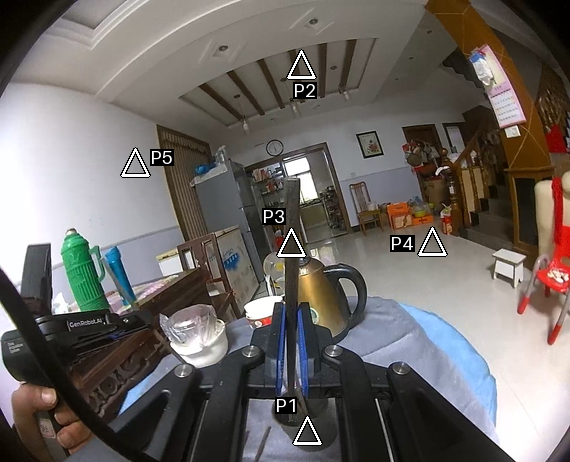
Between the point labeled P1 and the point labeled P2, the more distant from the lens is the point labeled P2.
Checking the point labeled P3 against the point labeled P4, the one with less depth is the point labeled P3.
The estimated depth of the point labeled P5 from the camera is 180 centimeters.
